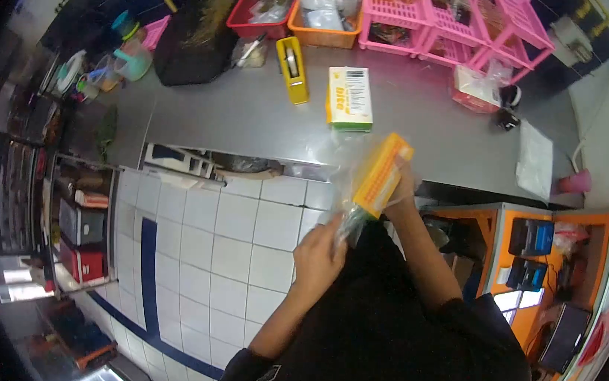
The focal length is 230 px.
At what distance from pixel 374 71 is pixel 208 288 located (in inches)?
67.60

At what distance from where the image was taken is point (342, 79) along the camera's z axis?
556mm

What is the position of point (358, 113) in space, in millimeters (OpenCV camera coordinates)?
(134, -192, 537)

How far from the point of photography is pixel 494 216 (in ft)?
1.886

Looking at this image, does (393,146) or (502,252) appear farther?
(502,252)

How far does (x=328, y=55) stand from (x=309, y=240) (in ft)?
2.422

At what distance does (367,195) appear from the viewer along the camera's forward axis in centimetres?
39.1

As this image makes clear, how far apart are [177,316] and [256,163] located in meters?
1.564

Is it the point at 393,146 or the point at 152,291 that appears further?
the point at 152,291

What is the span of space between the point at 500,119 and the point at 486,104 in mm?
94

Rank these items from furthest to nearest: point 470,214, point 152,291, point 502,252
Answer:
point 152,291
point 470,214
point 502,252

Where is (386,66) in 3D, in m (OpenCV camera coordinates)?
(0.269, -0.412, 0.649)

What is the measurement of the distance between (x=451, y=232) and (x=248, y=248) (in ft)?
4.105

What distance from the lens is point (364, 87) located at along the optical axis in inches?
21.33

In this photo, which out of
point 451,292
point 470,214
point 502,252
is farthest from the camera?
point 470,214

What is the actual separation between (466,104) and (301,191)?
42.96 inches

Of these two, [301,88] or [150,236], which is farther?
[150,236]

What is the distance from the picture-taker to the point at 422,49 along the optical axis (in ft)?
1.792

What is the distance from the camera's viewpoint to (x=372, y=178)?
400 mm

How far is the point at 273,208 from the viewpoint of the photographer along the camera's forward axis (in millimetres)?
1475

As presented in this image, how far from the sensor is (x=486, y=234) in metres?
0.607

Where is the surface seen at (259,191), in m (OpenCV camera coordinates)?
(-0.298, 0.009, 1.488)

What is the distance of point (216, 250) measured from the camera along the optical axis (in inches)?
59.35
